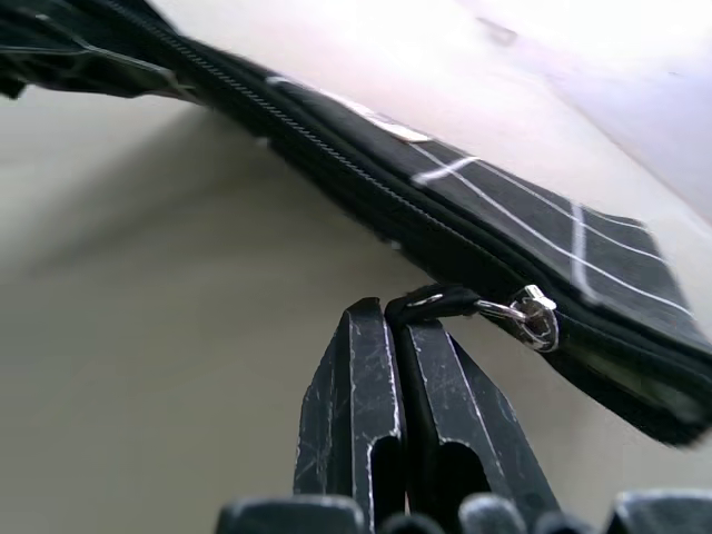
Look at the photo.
distance from camera to the black zipper pull strap at column 428, row 302?
That's 0.083m.
Which has the larger depth value, the metal slider at column 533, row 315 or pixel column 624, row 227?
That's pixel column 624, row 227.
dist pixel column 531, row 254 to the black zipper pull strap at column 428, row 302?
About 0.026m.
Could you estimate how far pixel column 487, row 404 is from the camera?
Approximately 0.064m.
Give an estimate of the distance between pixel column 411, row 296 and the metal slider at column 533, row 315.
approx 0.024m
How far is pixel column 415, row 422 from me, looking through this camera?
I'd say 0.063m.
0.068m: is pixel column 636, row 413 farther than that from the camera?
yes
I want to know how far pixel column 411, row 296 is from the camera.
0.085m or so.
